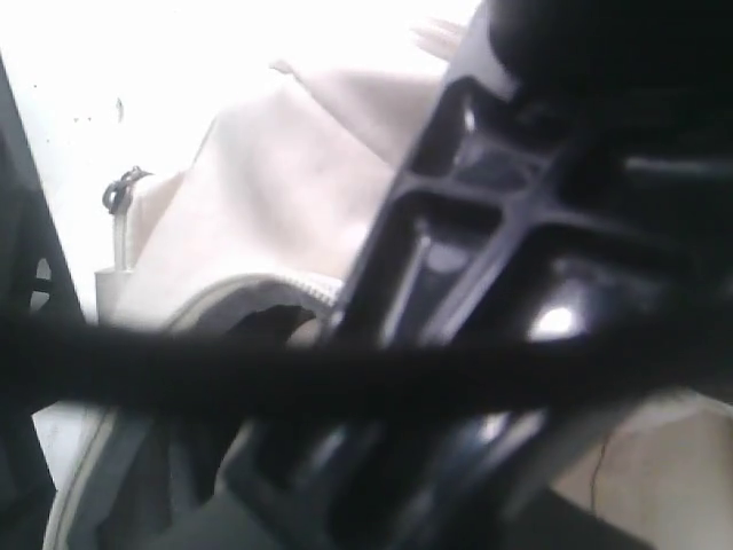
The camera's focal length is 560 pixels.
Find the distance between pixel column 151, row 109 and the camera. Give it in cm. Reply in plain English.
Along the camera's viewing axis, pixel column 151, row 109 is 38.1 cm out.

What's the straight distance from pixel column 22, row 220 over to pixel column 63, row 170? Give it in cm. Reply in plain English.
The distance of pixel column 22, row 220 from pixel column 63, row 170 is about 4.6 cm.

Could you estimate how far pixel column 259, row 34 is from the camera? Give it in cm. Reply in plain English.
Pixel column 259, row 34 has a depth from the camera of 36.9 cm.

distance camera pixel column 63, row 170
Give it in cm. Reply in plain English.
By my estimate, pixel column 63, row 170 is 39.0 cm from the camera.

